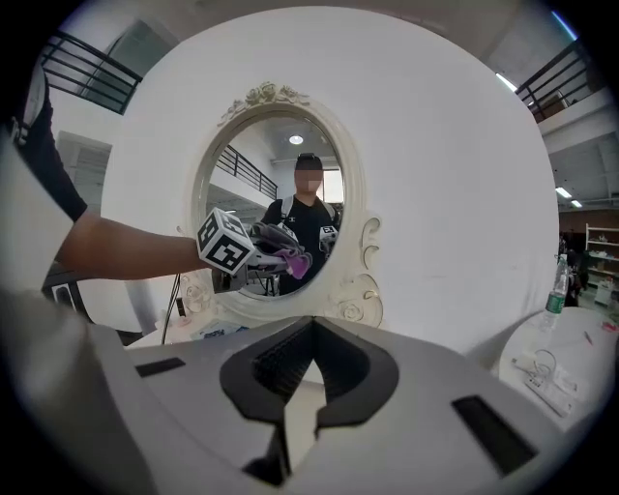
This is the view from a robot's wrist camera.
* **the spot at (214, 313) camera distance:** 402 mm
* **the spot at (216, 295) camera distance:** 381 mm
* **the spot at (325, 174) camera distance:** 347 mm
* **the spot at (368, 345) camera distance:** 63 mm
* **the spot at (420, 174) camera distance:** 289 mm
